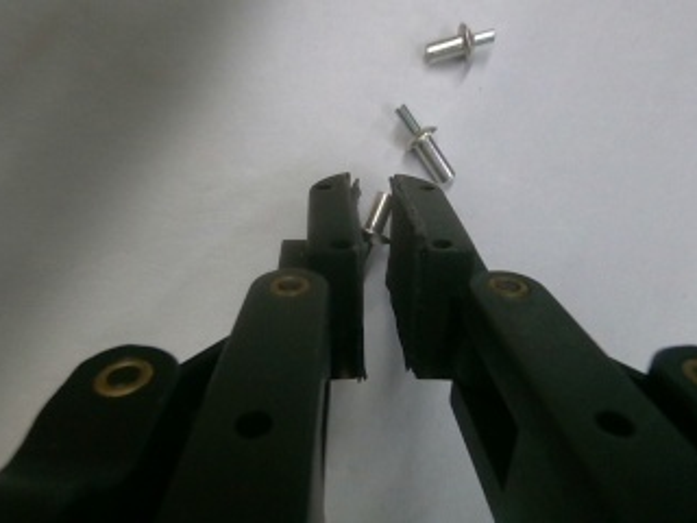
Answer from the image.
Query: what is distance of the point at [131, 73] to the camera
[cm] Digits only.
Result: 11.6
Query: what depth is the point at [445, 70] at
[cm] Digits only.
Result: 12.2
Query: If I'm looking through this camera, how far away is the point at [632, 258] in cm? Digits only.
Result: 11.9
